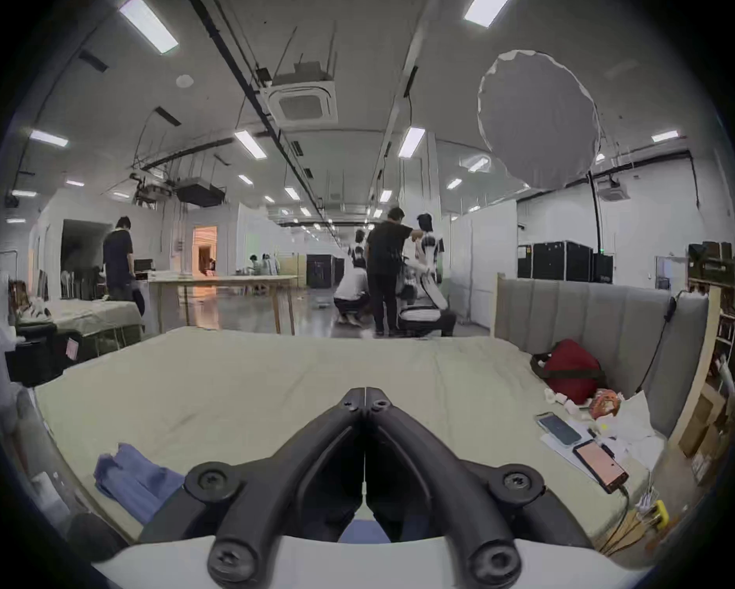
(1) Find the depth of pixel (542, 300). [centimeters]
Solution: roughly 76 centimetres
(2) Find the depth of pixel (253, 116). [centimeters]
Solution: roughly 331 centimetres
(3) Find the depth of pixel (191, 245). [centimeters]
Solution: roughly 599 centimetres
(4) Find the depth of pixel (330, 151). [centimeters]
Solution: roughly 628 centimetres
